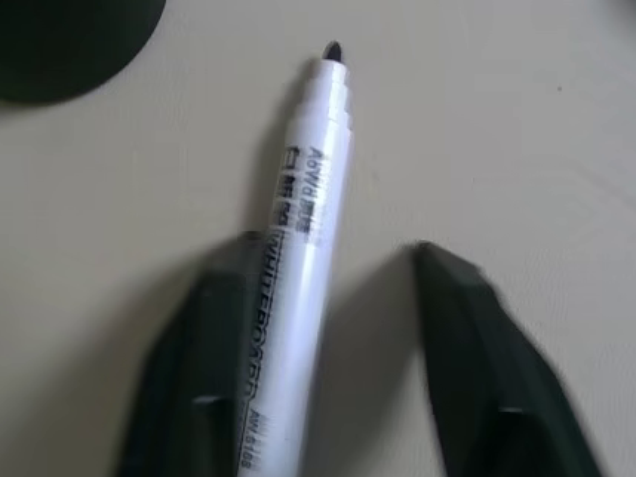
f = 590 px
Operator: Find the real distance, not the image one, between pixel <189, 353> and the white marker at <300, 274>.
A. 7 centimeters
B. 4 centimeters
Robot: B.
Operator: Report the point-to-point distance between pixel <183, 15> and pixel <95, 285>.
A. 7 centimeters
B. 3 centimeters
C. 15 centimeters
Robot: A.
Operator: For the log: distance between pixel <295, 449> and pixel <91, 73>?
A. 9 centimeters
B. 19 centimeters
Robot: A.
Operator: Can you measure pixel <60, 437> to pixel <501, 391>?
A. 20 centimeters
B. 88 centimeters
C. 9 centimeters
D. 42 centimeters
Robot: C.
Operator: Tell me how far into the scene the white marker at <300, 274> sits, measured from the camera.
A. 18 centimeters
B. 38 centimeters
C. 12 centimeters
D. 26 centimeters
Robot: C.
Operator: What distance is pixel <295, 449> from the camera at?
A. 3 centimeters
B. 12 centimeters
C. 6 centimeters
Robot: B.
